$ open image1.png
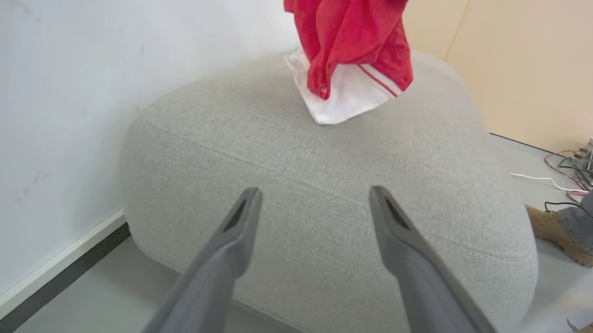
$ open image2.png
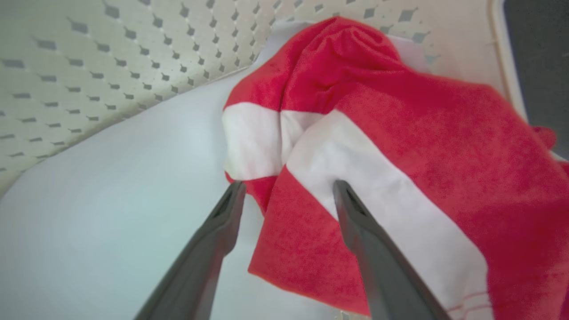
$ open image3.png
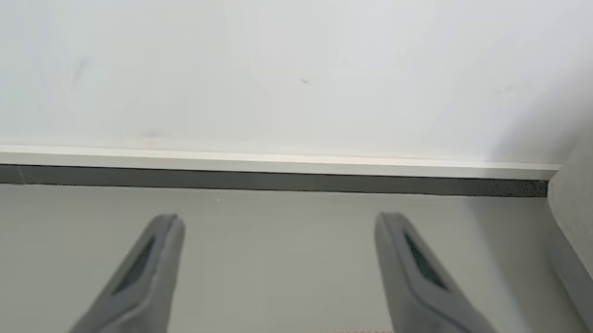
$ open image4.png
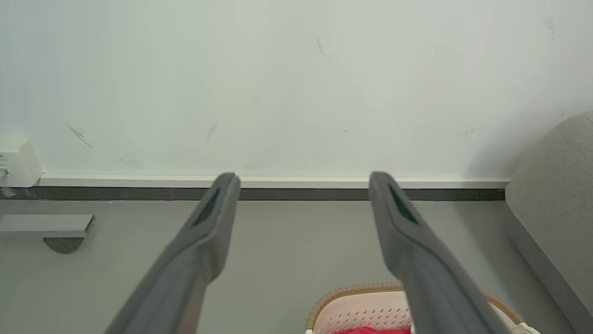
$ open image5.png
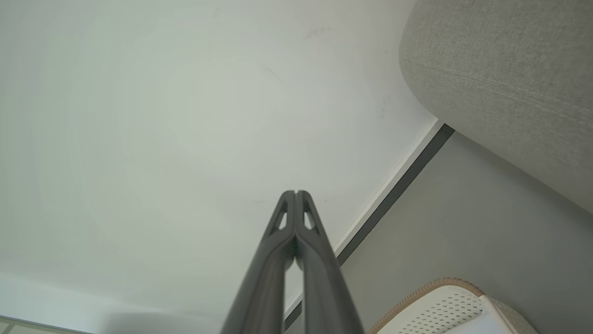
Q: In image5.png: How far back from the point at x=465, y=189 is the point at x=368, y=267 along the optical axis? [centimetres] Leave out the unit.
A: 19.0
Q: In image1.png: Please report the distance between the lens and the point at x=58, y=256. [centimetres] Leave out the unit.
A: 43.7
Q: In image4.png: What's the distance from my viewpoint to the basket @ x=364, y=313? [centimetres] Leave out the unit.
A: 47.3
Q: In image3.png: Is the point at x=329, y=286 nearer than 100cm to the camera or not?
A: Yes
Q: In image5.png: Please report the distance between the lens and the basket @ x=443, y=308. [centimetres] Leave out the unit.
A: 40.0
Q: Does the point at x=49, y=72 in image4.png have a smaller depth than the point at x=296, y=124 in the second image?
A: No
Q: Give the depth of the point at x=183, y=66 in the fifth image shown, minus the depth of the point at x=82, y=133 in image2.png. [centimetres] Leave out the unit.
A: 35.9
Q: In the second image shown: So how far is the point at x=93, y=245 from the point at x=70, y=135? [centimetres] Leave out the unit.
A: 7.2
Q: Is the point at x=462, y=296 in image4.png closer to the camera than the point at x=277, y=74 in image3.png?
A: Yes
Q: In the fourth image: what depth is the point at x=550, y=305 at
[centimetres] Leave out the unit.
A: 60.8
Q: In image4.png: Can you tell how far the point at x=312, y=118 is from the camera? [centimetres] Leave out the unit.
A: 66.1
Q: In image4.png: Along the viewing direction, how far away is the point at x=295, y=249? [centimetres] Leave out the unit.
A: 67.9
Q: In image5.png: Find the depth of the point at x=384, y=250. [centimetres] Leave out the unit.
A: 69.5
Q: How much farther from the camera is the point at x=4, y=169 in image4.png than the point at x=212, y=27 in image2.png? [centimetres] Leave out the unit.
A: 50.7
